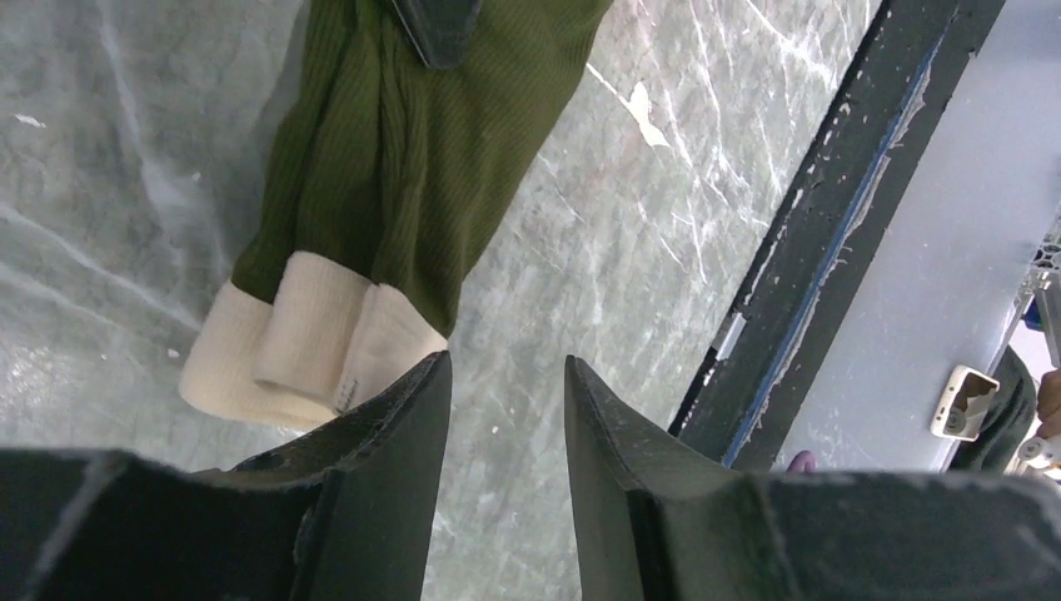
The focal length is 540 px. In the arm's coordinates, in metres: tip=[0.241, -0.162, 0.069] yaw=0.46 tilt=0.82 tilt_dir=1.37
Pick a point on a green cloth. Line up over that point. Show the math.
Green cloth: at (407, 144)
Spot straight below the gripper: (445, 328)
Gap right in the picture: about -0.010 m
Gap up in the picture: about 0.059 m
Picture right, in the arm's axes = (cos(yaw), sin(yaw)) = (cos(0.46), sin(0.46)) = (0.896, 0.444)
Picture up, in the arm's axes = (-sin(yaw), cos(yaw)) = (-0.444, 0.896)
Move = gap right * picture right + gap up * picture up = -0.010 * (0.896, 0.444) + 0.059 * (-0.444, 0.896) = (-0.035, 0.048) m
Target = tip + move = (0.241, -0.162) + (-0.035, 0.048) = (0.206, -0.114) m
Distance to move = sqrt((-0.035)^2 + 0.048^2) = 0.059 m
Already lined up (within 0.02 m)? 0.059 >= 0.02, so no
